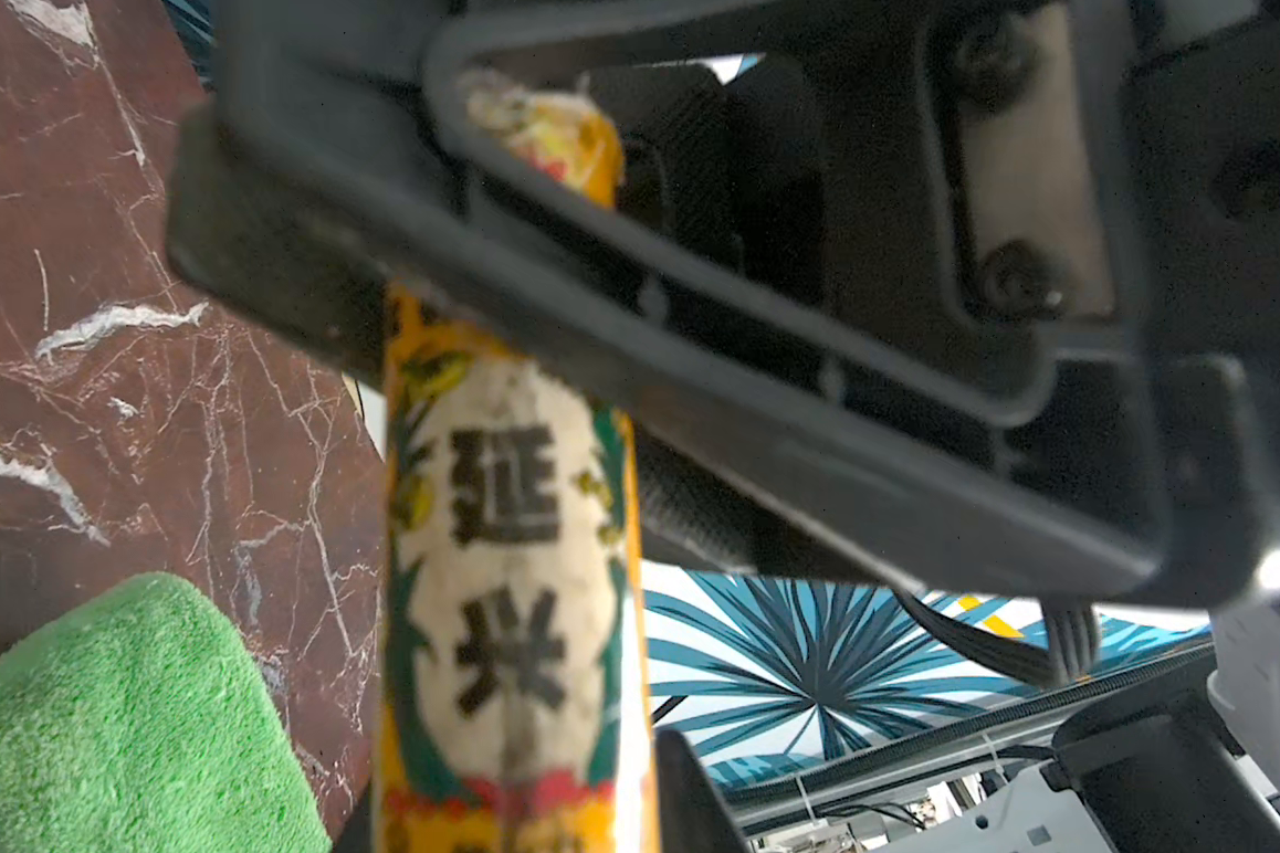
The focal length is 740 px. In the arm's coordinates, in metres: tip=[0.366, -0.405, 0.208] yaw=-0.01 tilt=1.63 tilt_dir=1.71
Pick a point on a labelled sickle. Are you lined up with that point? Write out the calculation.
Labelled sickle: at (511, 598)
Where the gripper would land if it went straight down: below the picture
Gap right in the picture ≈ -0.041 m
Gap up in the picture ≈ -0.028 m (measured parallel to the ground, though from here the point appears above the landing spot)
Picture right, in the arm's axes = (cos(yaw), sin(yaw)) = (cos(-0.01), sin(-0.01)) = (1.000, -0.010)
Picture up, in the arm's axes = (-sin(yaw), cos(yaw)) = (0.010, 1.000)
Move = gap right * picture right + gap up * picture up = -0.041 * (1.000, -0.010) + (-0.028) * (0.010, 1.000) = (-0.041, -0.028) m
New position = tip + move = (0.366, -0.405) + (-0.041, -0.028) = (0.325, -0.433) m
Length of the move = sqrt((-0.041)^2 + (-0.028)^2) = 0.050 m
Lined up (within 0.02 m)? 0.050 >= 0.02, so no
